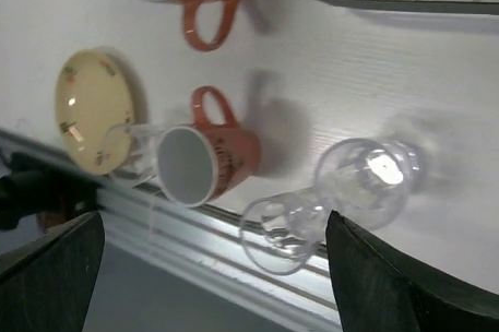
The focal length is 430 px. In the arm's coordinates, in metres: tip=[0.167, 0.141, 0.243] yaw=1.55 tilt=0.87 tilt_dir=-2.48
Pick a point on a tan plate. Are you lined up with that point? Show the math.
Tan plate: pixel (92, 94)
Spot straight below the gripper: (406, 135)
Gap right in the image ~ -0.376 m
Gap up in the image ~ 0.018 m
Image right, in the arm's axes = (cos(yaw), sin(yaw)) = (cos(1.55), sin(1.55)) = (0.021, 1.000)
Image up, in the arm's axes = (-sin(yaw), cos(yaw)) = (-1.000, 0.021)
Move = gap right * image right + gap up * image up = -0.376 * (0.021, 1.000) + 0.018 * (-1.000, 0.021) = (-0.026, -0.376) m
Target = tip + move = (0.167, 0.141) + (-0.026, -0.376) = (0.141, -0.235) m
Length of the move = sqrt((-0.026)**2 + (-0.376)**2) = 0.377 m
Lined up (within 0.02 m)? 0.377 >= 0.02, so no
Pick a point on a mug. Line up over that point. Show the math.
Mug: pixel (205, 157)
Spot straight below the gripper: (406, 135)
Gap right in the image ~ -0.143 m
Gap up in the image ~ -0.024 m
Image right, in the arm's axes = (cos(yaw), sin(yaw)) = (cos(1.55), sin(1.55)) = (0.021, 1.000)
Image up, in the arm's axes = (-sin(yaw), cos(yaw)) = (-1.000, 0.021)
Move = gap right * image right + gap up * image up = -0.143 * (0.021, 1.000) + (-0.024) * (-1.000, 0.021) = (0.021, -0.144) m
Target = tip + move = (0.167, 0.141) + (0.021, -0.144) = (0.188, -0.003) m
Length of the move = sqrt(0.021**2 + (-0.144)**2) = 0.146 m
Lined up to begin with (within 0.02 m)? 0.146 >= 0.02, so no
